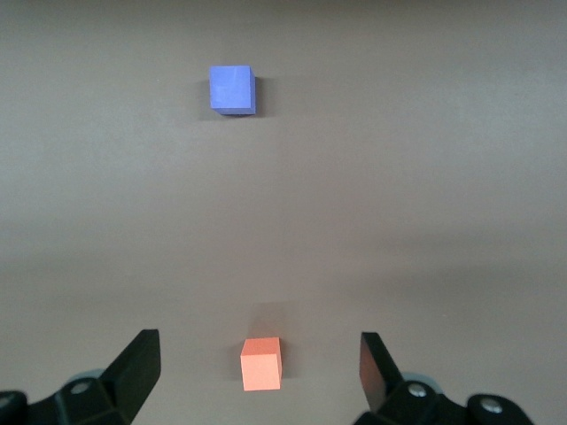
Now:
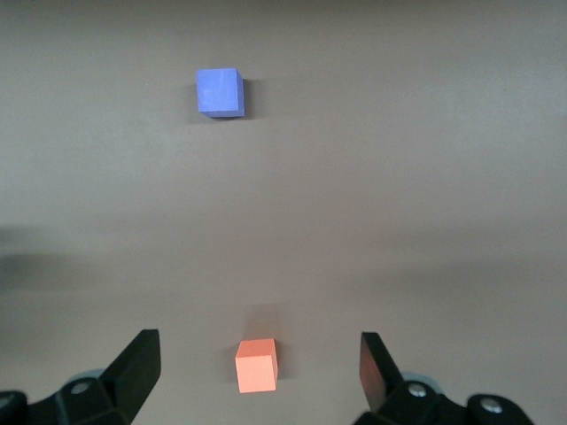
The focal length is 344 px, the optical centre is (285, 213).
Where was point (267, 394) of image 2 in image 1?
[271, 393]
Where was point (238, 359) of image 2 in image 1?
[243, 357]
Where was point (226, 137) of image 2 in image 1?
[236, 135]
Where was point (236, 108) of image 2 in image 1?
[248, 105]
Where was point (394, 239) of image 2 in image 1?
[402, 240]
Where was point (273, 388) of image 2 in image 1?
[277, 387]
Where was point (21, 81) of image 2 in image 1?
[32, 74]
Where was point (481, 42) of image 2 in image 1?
[494, 46]
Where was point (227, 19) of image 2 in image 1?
[240, 17]
